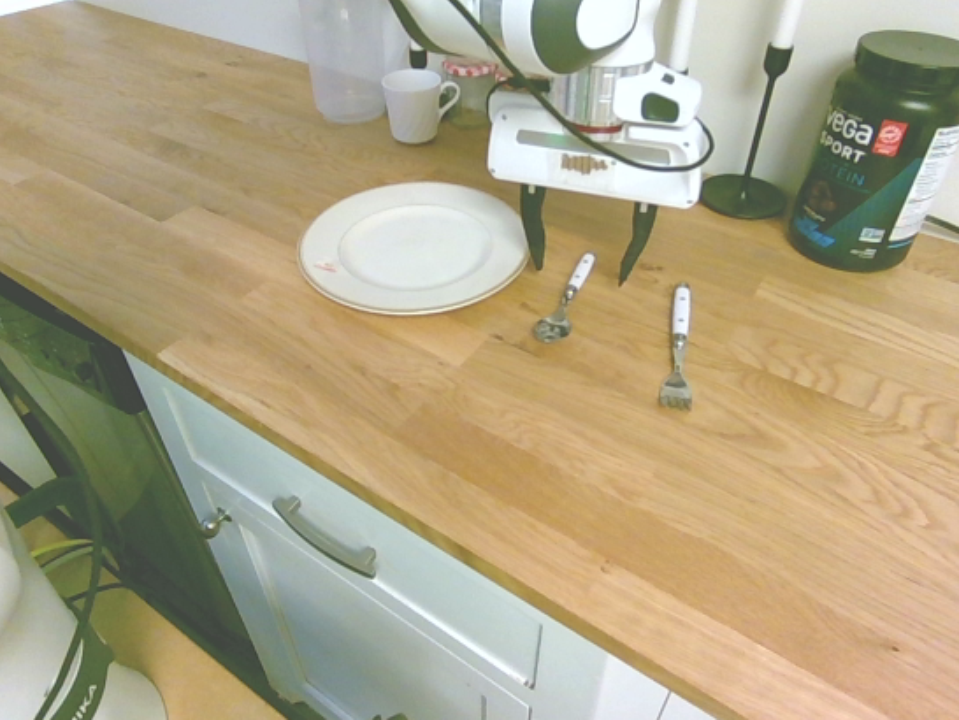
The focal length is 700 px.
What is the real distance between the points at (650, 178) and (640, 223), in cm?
5.0
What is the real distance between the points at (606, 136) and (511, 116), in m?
0.087
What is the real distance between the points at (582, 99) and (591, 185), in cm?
9.1
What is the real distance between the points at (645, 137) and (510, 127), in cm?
12.3
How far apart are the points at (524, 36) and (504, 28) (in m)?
0.017
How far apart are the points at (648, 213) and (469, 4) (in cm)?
25.5
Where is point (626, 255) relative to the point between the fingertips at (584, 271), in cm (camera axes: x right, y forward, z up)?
3.4, -4.1, 1.4
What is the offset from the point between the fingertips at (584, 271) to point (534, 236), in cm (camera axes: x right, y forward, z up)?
-5.1, -1.3, 3.5
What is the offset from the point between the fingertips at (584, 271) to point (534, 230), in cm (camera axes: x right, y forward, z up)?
-5.2, -1.6, 4.0
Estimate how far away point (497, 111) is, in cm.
63.3
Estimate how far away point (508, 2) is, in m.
0.465
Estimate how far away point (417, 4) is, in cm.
51.7
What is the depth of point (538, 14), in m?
0.455
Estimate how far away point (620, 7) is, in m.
0.483
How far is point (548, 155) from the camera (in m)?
0.636
